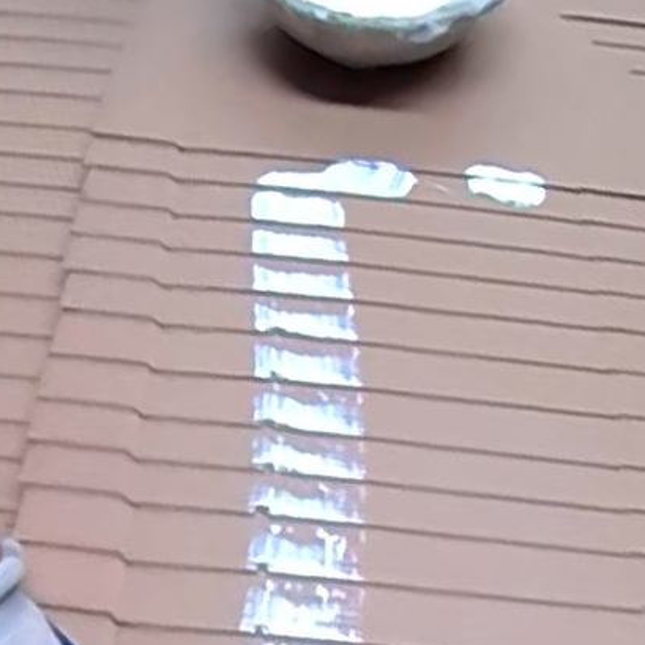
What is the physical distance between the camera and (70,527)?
542 mm

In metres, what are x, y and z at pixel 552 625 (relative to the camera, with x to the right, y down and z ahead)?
(0.114, 0.149, 0.529)

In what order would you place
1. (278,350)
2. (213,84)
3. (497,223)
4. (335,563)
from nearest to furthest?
(335,563), (278,350), (497,223), (213,84)

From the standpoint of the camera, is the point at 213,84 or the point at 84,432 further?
the point at 213,84

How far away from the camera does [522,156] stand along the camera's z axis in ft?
2.230

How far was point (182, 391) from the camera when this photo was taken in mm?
581

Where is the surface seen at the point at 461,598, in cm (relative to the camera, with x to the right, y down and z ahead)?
(6.9, 13.7, 53.0)

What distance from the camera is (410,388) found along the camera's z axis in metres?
0.586

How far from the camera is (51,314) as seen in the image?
2.017ft

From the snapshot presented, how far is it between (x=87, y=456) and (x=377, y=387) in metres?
0.163

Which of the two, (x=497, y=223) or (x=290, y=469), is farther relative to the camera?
(x=497, y=223)

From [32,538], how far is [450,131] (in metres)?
0.367

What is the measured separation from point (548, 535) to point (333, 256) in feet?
0.661

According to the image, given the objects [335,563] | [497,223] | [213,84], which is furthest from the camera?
[213,84]

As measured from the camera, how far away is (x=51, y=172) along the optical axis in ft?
2.217

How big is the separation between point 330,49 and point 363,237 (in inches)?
5.48

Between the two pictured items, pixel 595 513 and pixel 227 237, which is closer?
pixel 595 513

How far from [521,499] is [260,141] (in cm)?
28.9

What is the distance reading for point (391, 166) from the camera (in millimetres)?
668

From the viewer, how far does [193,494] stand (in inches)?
21.68

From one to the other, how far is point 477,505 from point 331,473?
0.255 feet

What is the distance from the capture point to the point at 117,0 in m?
0.778

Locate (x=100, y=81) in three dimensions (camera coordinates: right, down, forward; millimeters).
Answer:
(-158, -171, 724)
